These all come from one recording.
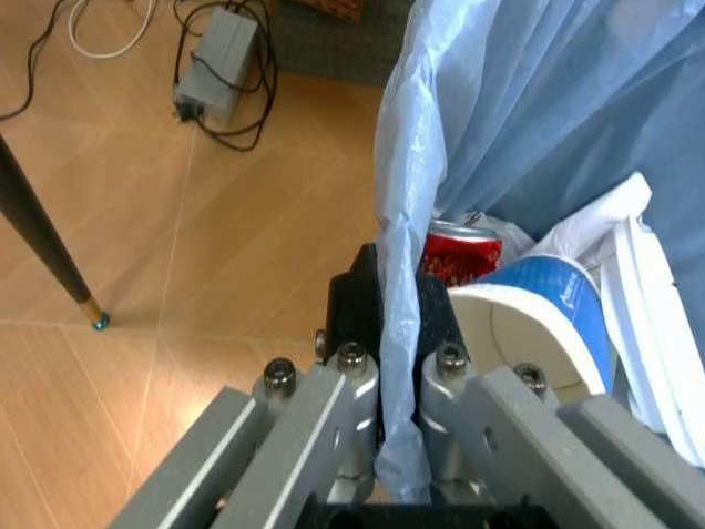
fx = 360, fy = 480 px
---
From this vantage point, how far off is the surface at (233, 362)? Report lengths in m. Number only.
0.785
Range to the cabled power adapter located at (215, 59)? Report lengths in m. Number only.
0.955
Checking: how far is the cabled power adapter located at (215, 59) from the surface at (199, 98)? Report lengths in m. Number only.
0.100
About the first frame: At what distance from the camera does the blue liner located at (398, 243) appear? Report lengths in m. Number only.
0.099
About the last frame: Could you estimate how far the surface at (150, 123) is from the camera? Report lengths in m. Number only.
0.931
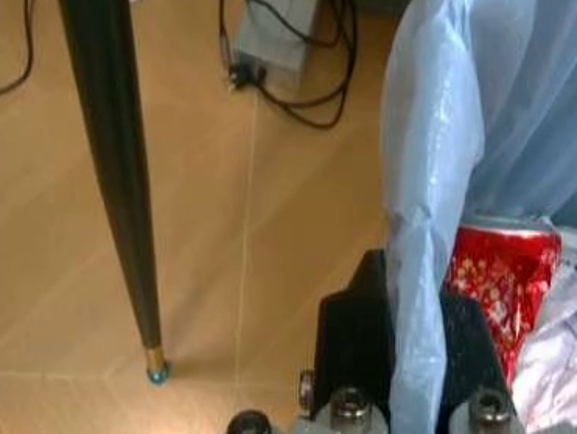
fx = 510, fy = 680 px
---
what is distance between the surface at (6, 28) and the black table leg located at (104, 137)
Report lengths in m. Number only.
0.726
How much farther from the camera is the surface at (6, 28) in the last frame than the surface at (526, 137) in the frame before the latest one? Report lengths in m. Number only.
0.850
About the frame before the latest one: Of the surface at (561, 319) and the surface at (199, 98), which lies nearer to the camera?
surface at (561, 319)
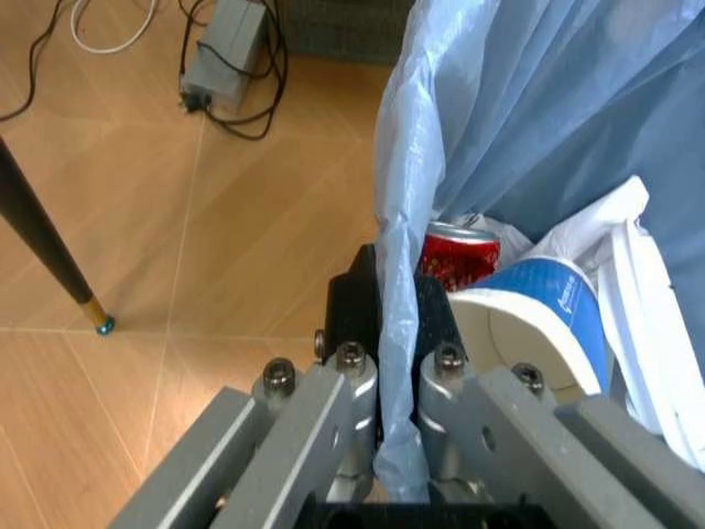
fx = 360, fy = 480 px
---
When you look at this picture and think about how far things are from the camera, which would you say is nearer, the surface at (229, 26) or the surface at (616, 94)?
surface at (616, 94)
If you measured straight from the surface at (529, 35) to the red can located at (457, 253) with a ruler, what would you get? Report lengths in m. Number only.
0.085
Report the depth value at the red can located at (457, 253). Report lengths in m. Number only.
0.198
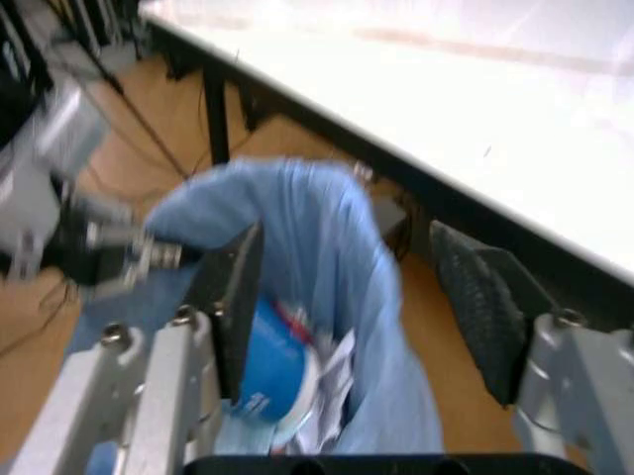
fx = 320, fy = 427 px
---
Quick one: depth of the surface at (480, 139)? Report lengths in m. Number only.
0.299
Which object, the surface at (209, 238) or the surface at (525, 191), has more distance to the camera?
surface at (209, 238)
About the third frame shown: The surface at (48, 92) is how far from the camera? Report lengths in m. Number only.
0.865
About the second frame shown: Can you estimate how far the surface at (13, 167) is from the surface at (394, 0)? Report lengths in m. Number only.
0.740
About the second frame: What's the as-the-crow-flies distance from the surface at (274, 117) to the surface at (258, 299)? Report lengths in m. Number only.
0.274
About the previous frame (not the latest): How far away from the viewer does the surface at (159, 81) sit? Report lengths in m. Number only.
0.904
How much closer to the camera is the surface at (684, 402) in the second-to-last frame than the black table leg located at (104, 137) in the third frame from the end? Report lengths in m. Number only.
0.305
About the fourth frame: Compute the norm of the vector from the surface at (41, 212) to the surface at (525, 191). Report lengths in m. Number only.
0.378
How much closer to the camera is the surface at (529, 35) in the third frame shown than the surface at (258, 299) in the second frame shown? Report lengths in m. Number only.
0.703
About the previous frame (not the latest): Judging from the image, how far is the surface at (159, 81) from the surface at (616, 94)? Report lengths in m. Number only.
1.006
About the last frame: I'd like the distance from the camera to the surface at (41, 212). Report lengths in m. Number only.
0.244
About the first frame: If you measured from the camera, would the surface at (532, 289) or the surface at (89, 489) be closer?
surface at (532, 289)
